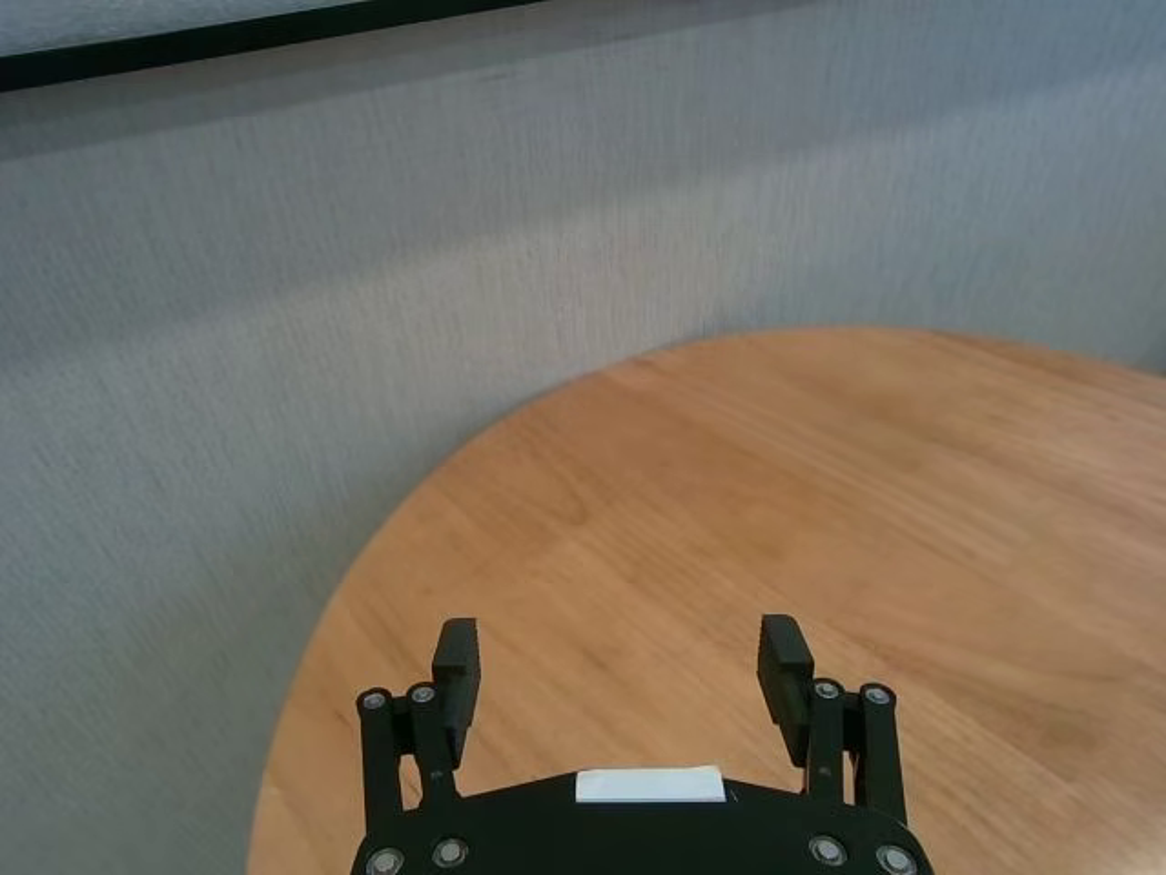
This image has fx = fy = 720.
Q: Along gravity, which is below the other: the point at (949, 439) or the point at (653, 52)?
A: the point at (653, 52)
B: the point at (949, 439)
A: B
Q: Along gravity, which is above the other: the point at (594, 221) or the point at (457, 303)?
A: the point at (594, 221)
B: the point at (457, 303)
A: A
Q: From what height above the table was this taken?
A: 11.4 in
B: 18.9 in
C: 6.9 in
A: A
